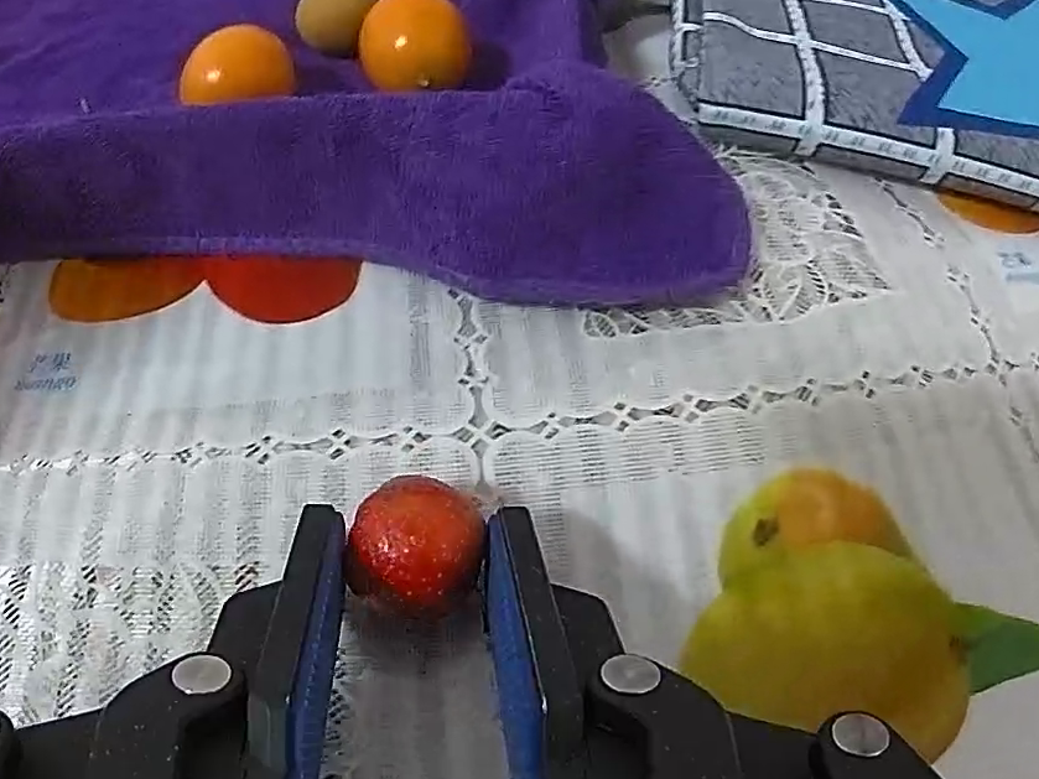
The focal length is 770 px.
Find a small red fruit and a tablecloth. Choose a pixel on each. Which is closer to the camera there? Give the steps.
Small red fruit: pixel (412, 544), depth ≈ 10.8 cm
Tablecloth: pixel (772, 361), depth ≈ 14.6 cm
Comparison: 10.8 < 14.6
Answer: small red fruit
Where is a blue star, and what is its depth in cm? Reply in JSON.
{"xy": [967, 25], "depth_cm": 20.2}
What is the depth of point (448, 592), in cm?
10.8
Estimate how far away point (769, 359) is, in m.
0.15
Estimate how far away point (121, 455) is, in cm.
14.5
